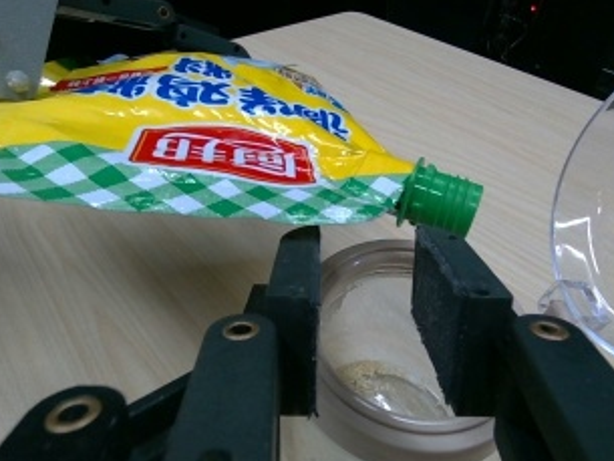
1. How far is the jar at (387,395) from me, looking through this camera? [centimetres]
22.0
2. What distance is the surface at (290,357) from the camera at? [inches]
3.0
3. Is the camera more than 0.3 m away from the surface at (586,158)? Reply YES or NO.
NO
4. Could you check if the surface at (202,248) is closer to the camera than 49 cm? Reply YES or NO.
YES
